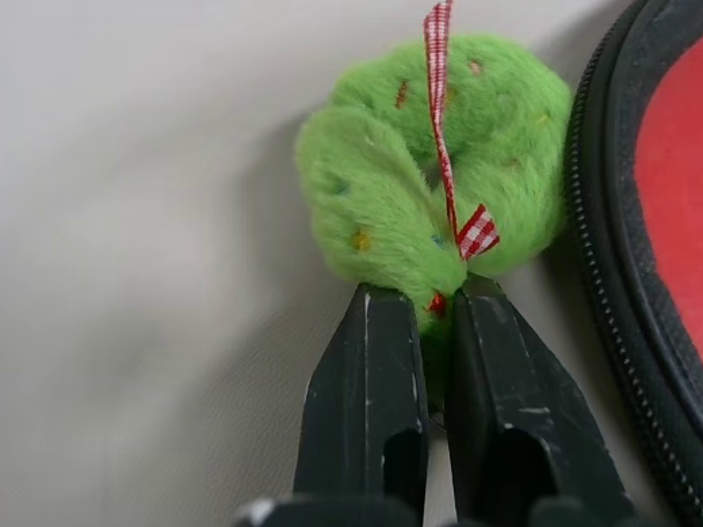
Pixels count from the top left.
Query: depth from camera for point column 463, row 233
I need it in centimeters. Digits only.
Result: 8.9
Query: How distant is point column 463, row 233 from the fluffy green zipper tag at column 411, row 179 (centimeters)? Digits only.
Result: 1.3
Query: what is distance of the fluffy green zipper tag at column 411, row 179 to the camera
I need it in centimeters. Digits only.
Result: 9.0
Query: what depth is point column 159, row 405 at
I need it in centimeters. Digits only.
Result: 10.3
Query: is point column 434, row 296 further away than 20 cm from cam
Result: no
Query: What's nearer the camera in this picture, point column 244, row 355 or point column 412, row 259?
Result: point column 412, row 259
